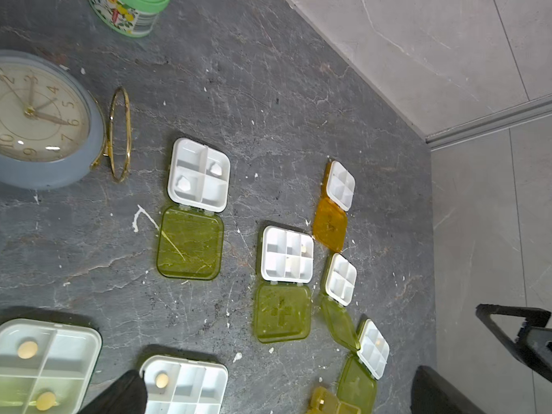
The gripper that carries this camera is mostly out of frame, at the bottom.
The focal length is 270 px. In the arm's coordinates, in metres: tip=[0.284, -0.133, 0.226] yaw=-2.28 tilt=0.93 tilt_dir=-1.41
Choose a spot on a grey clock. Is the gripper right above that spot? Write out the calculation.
Grey clock: at (20, 118)
Where the gripper would land: (127, 326)
Gap right in the image: about -0.089 m
Gap up in the image: about 0.137 m
Image right, in the arm's axes = (cos(yaw), sin(yaw)) = (cos(-2.28), sin(-2.28)) = (-0.651, -0.759)
Image up, in the arm's axes = (-sin(yaw), cos(yaw)) = (0.759, -0.651)
Move = gap right * image right + gap up * image up = -0.089 * (-0.651, -0.759) + 0.137 * (0.759, -0.651) = (0.162, -0.022) m
New position = tip + move = (0.284, -0.133) + (0.162, -0.022) = (0.446, -0.155) m
Length of the move = sqrt(0.162^2 + (-0.022)^2) = 0.163 m
Lined up (within 0.02 m)? 0.163 >= 0.02, so no
